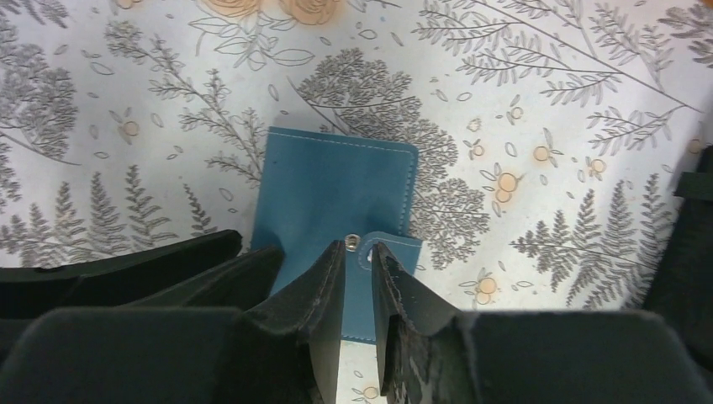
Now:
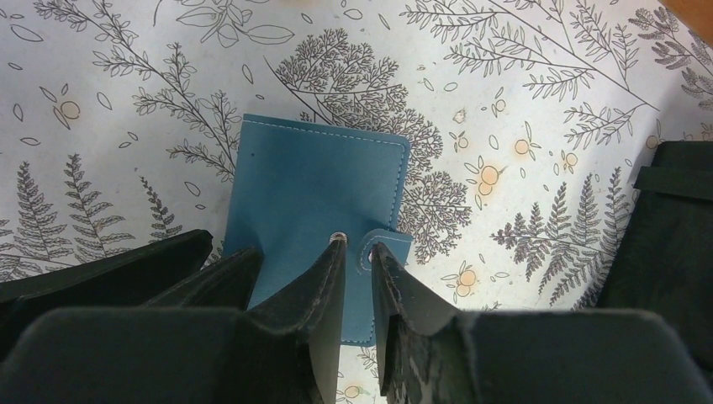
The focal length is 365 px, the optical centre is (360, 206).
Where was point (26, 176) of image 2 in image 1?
[98, 183]
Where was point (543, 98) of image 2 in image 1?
[563, 105]
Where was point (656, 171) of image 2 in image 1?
[702, 177]
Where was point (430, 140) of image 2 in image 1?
[445, 148]
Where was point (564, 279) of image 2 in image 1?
[596, 291]
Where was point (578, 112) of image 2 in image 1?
[603, 117]
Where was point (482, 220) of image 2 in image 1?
[501, 228]
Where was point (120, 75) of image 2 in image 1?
[169, 98]
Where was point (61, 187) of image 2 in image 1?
[123, 192]
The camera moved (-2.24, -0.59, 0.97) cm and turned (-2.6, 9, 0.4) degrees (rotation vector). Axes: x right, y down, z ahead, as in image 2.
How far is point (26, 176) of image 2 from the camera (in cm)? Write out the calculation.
Match in image 1: (98, 183)
Lens distortion: small
With the camera's turn undone = (98, 183) rotated by (2.6, -9, -0.4) degrees = (-3, 164)
Shift in x = -3 - 26 = -29 px
Pixels from centre = -3 - 360 = -363 px
Depth = (focal length × move right - pixels from centre × move ahead) / shift = (365 × (-2.24) - (-363) × 0.97) / (-29) = (-817.6 - (-352.11)) / (-29) = -465.49 / (-29) = 16.1 cm
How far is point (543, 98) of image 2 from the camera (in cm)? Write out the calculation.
Match in image 1: (563, 105)
Lens distortion: small
With the camera's turn undone = (563, 105) rotated by (2.6, -9, -0.4) degrees = (495, 94)
Shift in x = 495 - 543 = -48 px
Pixels from centre = 495 - 360 = 135 px
Depth = (focal length × move right - pixels from centre × move ahead) / shift = (365 × (-2.24) - 135 × 0.97) / (-48) = (-817.6 - 130.95) / (-48) = -948.55 / (-48) = 19.8 cm
